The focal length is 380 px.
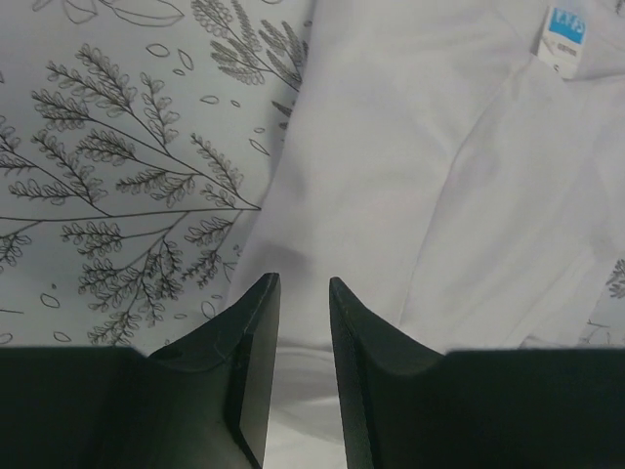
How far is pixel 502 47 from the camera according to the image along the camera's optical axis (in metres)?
0.17

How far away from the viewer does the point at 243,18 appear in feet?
0.42

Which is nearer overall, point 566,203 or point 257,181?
point 257,181

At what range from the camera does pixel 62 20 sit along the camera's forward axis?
111mm

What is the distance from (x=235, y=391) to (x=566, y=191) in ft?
0.72

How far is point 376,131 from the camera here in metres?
0.16

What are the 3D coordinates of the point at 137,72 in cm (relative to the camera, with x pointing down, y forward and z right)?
(-5.3, 12.2, -5.4)

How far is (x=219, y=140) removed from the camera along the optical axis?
13.8 centimetres

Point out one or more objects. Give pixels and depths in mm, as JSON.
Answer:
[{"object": "blue neck label", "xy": [564, 24], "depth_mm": 173}]

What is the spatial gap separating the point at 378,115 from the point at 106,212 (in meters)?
0.11

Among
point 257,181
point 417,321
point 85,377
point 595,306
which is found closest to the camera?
point 85,377

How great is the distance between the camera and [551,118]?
0.19m

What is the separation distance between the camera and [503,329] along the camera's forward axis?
227 millimetres

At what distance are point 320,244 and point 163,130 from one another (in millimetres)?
77

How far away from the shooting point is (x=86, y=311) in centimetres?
14.1

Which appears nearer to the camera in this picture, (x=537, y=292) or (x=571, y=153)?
(x=571, y=153)

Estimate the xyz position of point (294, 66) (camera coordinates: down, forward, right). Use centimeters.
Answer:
(-6.2, 13.8, -0.4)

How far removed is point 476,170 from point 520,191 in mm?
35
